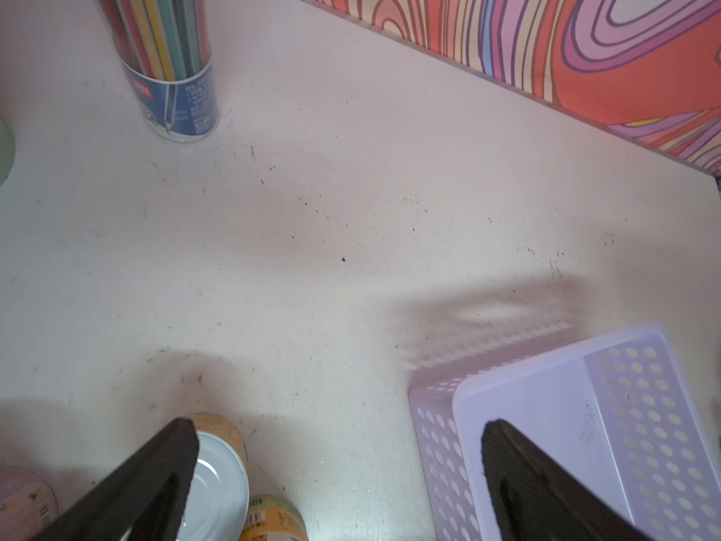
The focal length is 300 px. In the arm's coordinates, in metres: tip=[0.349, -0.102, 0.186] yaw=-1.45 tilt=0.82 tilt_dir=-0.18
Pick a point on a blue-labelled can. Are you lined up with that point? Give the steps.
Blue-labelled can: pixel (179, 104)
Going straight down, the gripper lands at: (274, 394)
Gap right in the image: about -0.092 m
Gap up in the image: about 0.202 m
Image right, in the arm's axes = (cos(yaw), sin(yaw)) = (cos(-1.45), sin(-1.45)) = (0.121, -0.993)
Image up, in the arm's axes = (-sin(yaw), cos(yaw)) = (0.993, 0.121)
Move = gap right * image right + gap up * image up = -0.092 * (0.121, -0.993) + 0.202 * (0.993, 0.121) = (0.189, 0.116) m
Target = tip + move = (0.349, -0.102) + (0.189, 0.116) = (0.538, 0.014) m
Length of the move = sqrt(0.189^2 + 0.116^2) = 0.222 m
Lined up (within 0.02 m)? 0.222 >= 0.02, so no
